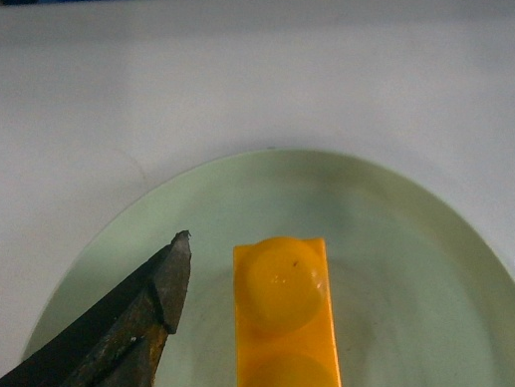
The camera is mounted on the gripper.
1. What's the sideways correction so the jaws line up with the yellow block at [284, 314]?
1.7 cm to the left
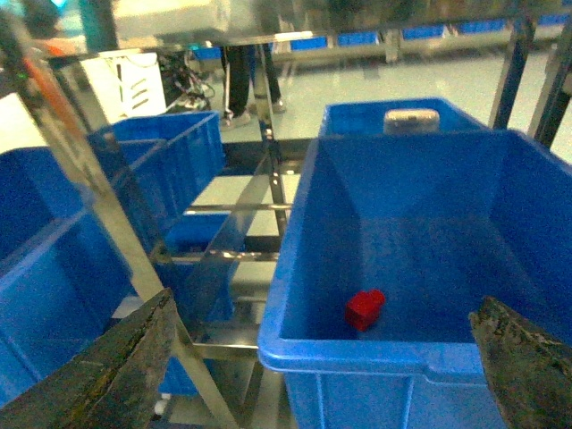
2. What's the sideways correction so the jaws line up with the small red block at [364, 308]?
8.2 cm to the right
